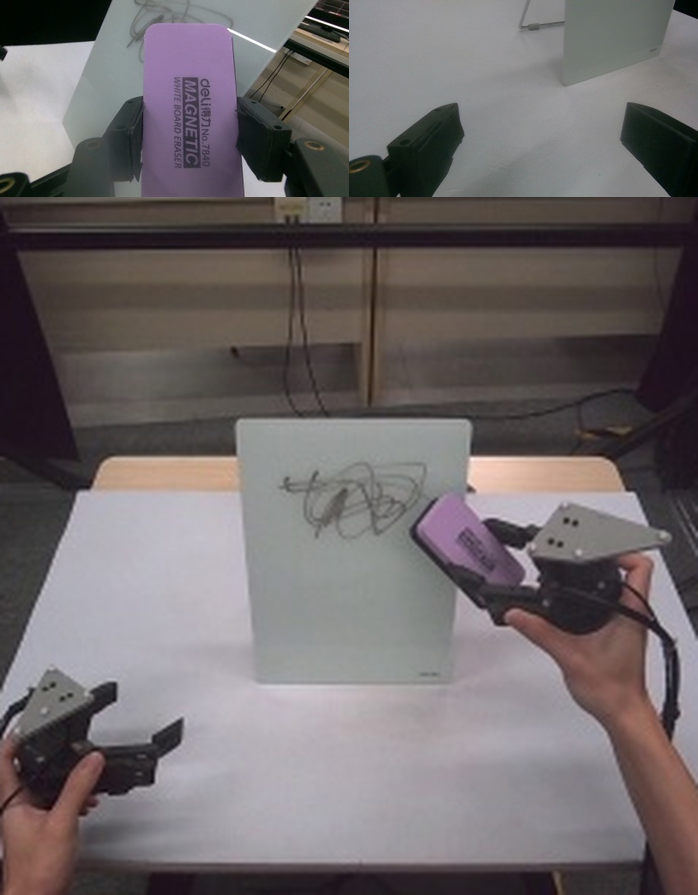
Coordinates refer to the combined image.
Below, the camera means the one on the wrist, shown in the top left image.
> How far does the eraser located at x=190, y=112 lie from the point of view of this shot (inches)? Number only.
3.3
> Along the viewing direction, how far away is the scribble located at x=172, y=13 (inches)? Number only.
7.3
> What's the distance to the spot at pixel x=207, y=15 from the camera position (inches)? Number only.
6.3
